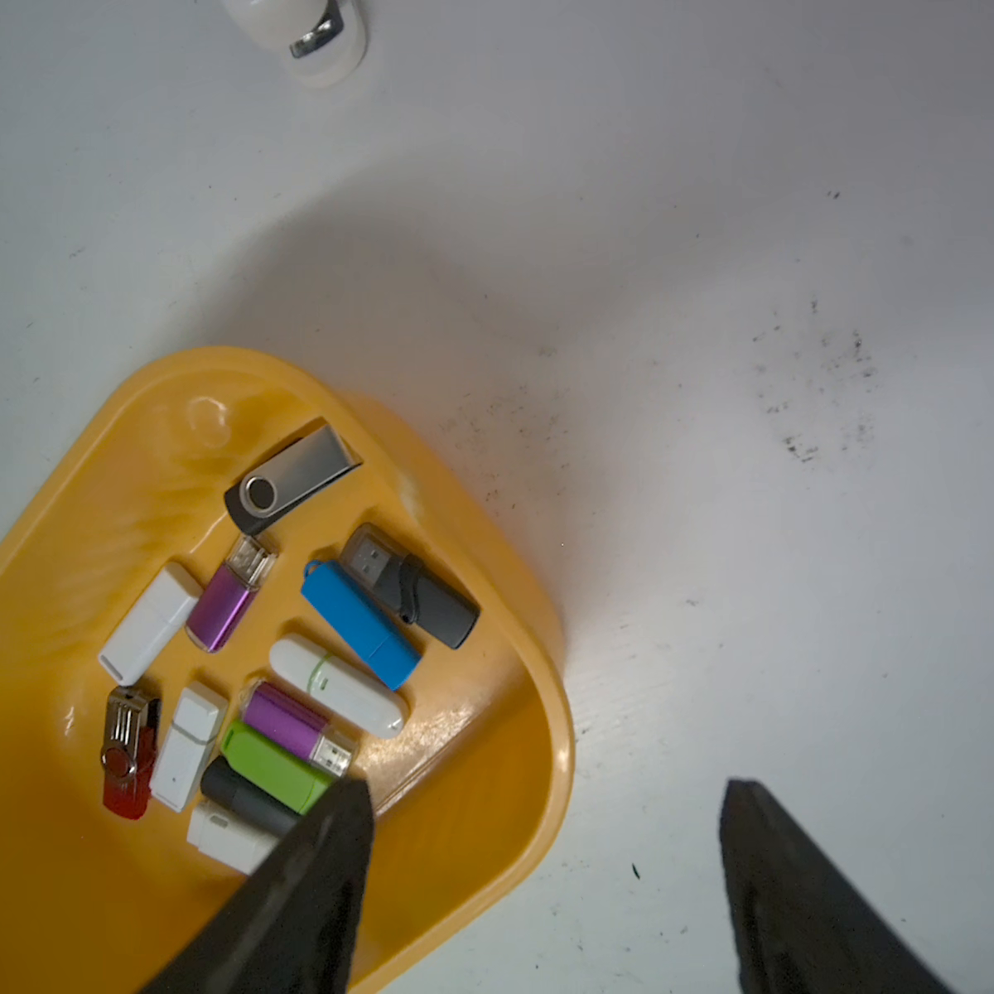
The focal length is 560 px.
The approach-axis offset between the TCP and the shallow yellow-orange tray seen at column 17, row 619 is 9cm.
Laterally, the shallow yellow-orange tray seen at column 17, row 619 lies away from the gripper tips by 18cm to the left.
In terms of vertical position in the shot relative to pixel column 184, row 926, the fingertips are further up.
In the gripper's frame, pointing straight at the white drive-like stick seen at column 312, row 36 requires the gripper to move up.
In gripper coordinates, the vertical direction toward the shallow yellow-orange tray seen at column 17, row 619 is down.
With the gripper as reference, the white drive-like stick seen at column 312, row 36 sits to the left.
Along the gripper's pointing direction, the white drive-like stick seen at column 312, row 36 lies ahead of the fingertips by 15cm.
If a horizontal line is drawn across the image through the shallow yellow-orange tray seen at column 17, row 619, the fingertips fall below it.
